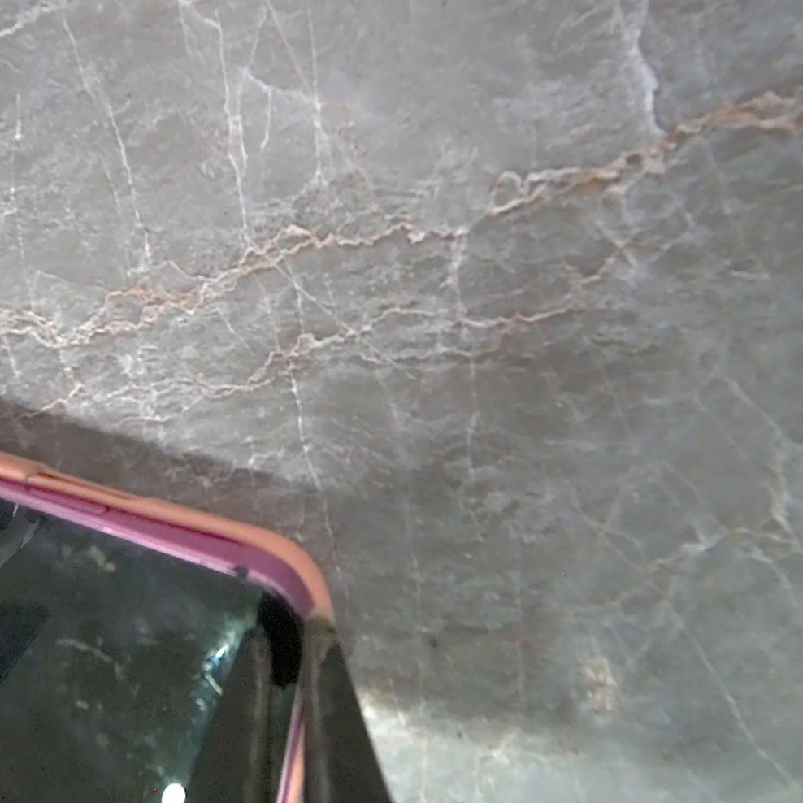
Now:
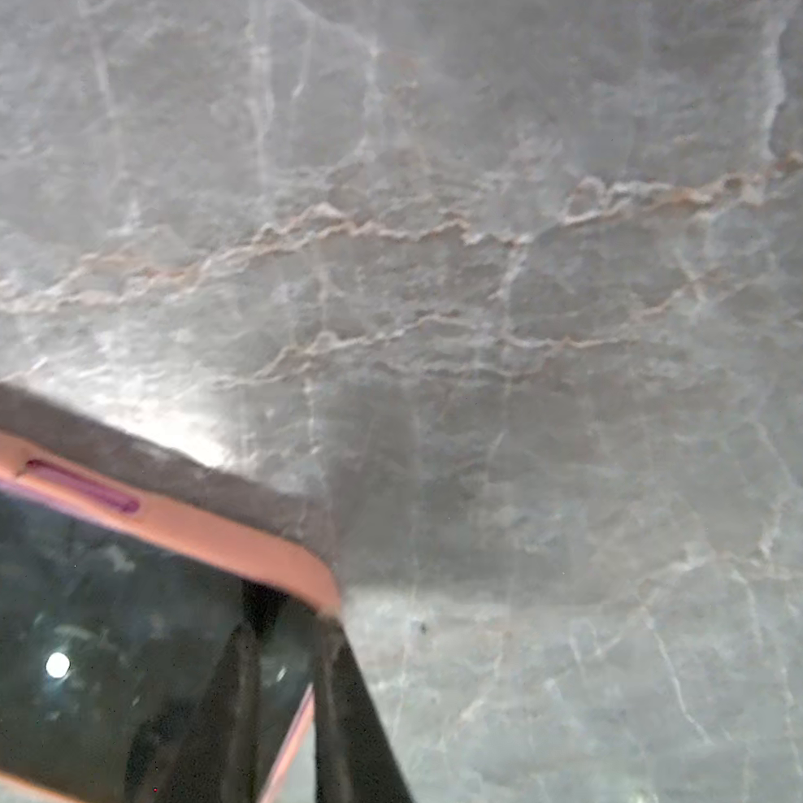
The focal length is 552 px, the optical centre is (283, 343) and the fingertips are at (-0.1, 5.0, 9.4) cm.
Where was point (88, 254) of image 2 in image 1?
[113, 292]
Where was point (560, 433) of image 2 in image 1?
[532, 408]
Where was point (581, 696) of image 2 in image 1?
[624, 723]
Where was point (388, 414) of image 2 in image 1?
[367, 406]
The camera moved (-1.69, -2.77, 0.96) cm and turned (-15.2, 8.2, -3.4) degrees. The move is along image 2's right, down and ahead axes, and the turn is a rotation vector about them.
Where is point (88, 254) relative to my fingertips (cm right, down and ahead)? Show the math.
Match in image 1: (113, 292)
Lens distortion: small
With the camera's turn undone = (113, 292) rotated by (15.2, -8.2, 3.4) degrees = (15, 114)
Shift in y = 114 - 254 = -140 px
Pixels from centre = 114 - 343 = -229 px
Depth = (focal length * move down - pixels from centre * move ahead) / shift = (552 * (-2.77) - (-229) * 0.96) / (-140) = (-1529.04 - (-219.84)) / (-140) = -1309.2 / (-140) = 9.4 cm
Right of the camera = (x - centre x) * depth / focal length = (88 - 283) * 9.4 / 552 = -3.3 cm
Down from the camera = (y - centre y) * depth / focal length = (254 - 343) * 9.4 / 552 = -1.5 cm
From the fingertips = (right, down, depth) - fingertips = (-3.3, -1.5, 9.4) - (-0.1, 5.0, 9.4) = (-3.2, -6.5, 0.0) cm
Would the fingertips close on that exact spot? no
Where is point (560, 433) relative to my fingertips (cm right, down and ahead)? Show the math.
Match in image 1: (532, 408)
Lens distortion: small
With the camera's turn undone = (532, 408) rotated by (15.2, -8.2, 3.4) degrees = (442, 273)
Shift in y = 273 - 433 = -160 px
Pixels from centre = 273 - 343 = -70 px
Depth = (focal length * move down - pixels from centre * move ahead) / shift = (552 * (-2.77) - (-70) * 0.96) / (-160) = (-1529.04 - (-67.2)) / (-160) = -1461.84 / (-160) = 9.1 cm
Right of the camera = (x - centre x) * depth / focal length = (560 - 283) * 9.1 / 552 = 4.6 cm
Down from the camera = (y - centre y) * depth / focal length = (433 - 343) * 9.1 / 552 = 1.5 cm
From the fingertips = (right, down, depth) - fingertips = (4.6, 1.5, 9.1) - (-0.1, 5.0, 9.4) = (4.7, -3.5, -0.3) cm
Would the fingertips close on that exact spot? no
